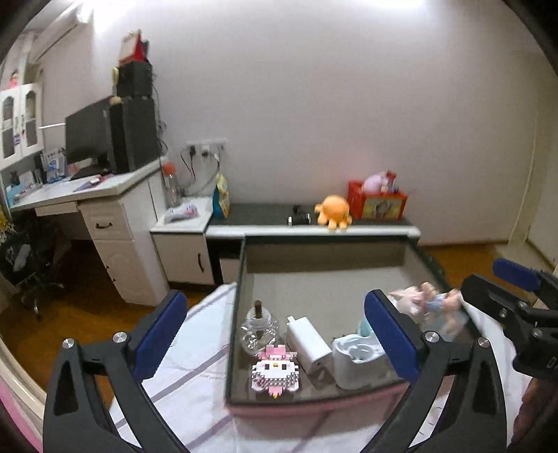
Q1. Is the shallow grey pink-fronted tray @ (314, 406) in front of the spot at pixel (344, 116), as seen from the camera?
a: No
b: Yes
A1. b

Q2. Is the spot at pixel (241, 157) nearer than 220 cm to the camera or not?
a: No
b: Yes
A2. b

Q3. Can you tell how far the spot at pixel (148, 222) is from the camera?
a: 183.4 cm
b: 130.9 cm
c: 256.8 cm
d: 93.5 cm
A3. d

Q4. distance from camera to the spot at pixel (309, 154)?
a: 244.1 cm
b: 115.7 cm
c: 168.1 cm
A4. b

